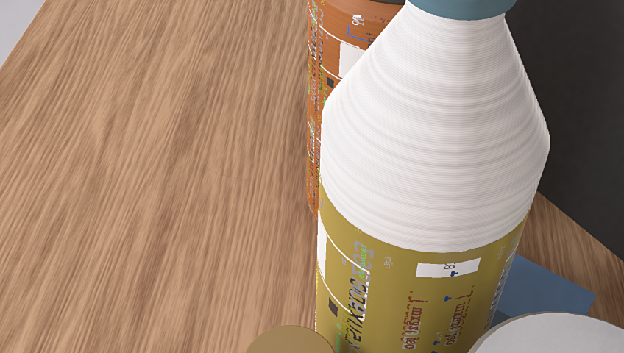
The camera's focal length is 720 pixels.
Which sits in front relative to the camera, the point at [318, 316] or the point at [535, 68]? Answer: The point at [318, 316].
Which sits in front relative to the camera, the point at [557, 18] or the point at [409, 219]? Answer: The point at [409, 219].
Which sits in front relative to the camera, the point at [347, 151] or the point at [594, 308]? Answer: The point at [347, 151].
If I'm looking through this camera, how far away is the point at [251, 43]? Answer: About 481 millimeters.
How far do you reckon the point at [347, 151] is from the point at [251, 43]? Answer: About 295 millimeters.
